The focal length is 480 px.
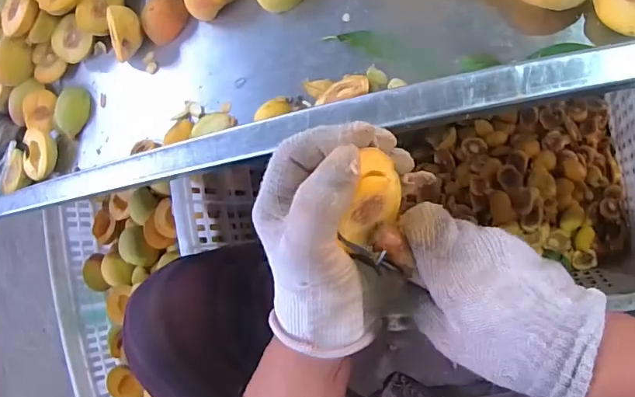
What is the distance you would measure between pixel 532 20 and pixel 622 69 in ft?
0.318

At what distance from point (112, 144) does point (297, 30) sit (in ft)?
0.819

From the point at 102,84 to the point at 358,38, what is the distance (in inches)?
12.63

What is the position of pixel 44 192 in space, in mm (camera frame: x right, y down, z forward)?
(-310, 0, 471)

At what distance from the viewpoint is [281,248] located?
0.785 feet

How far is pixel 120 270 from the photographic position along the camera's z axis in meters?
0.754

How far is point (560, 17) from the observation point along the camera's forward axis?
30.2cm

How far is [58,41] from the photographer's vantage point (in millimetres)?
508

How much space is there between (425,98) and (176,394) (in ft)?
0.999

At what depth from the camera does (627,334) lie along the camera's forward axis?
19.4 centimetres

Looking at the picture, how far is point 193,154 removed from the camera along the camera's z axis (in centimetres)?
37.2

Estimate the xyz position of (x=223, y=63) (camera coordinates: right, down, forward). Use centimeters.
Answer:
(-9.2, -12.4, 43.1)

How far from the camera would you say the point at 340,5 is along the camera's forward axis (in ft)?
1.259

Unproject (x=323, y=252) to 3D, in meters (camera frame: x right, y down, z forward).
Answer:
(0.002, 0.026, 0.232)

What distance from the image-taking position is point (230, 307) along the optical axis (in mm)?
407

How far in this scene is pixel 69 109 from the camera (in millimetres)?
508
